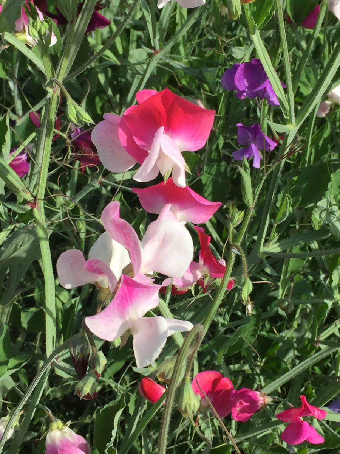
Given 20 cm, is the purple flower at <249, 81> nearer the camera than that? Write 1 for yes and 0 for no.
0
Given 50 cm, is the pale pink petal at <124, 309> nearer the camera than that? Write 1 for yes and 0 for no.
1
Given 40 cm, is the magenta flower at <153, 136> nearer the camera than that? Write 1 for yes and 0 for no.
1
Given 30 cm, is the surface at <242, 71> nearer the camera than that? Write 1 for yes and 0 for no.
0
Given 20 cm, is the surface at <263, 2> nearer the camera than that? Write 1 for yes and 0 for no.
0
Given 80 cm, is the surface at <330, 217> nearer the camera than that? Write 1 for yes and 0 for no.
1
